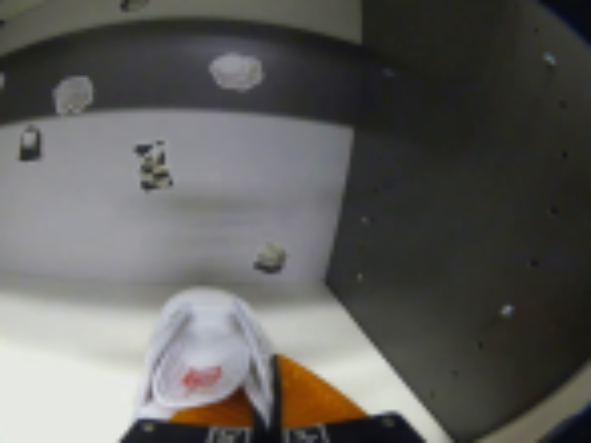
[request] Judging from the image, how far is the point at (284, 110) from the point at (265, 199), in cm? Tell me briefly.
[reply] Straight line: 10.4 centimeters.
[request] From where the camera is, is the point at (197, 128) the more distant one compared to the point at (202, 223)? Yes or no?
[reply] no
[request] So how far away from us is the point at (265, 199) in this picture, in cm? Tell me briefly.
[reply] About 26.7 centimeters from the camera.
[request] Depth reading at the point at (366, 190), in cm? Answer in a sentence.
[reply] That's 25.4 centimeters.
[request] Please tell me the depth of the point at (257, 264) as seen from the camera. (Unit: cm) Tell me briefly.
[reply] About 29.4 centimeters from the camera.
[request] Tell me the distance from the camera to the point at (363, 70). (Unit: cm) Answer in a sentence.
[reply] The camera is 24.0 centimeters from the point at (363, 70).
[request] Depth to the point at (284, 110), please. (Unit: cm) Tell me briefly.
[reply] Roughly 23.8 centimeters from the viewpoint.
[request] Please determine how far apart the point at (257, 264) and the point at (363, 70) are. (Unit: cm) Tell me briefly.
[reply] About 27.5 centimeters.
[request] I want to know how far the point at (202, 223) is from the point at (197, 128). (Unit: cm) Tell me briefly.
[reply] Somewhere around 10.6 centimeters.
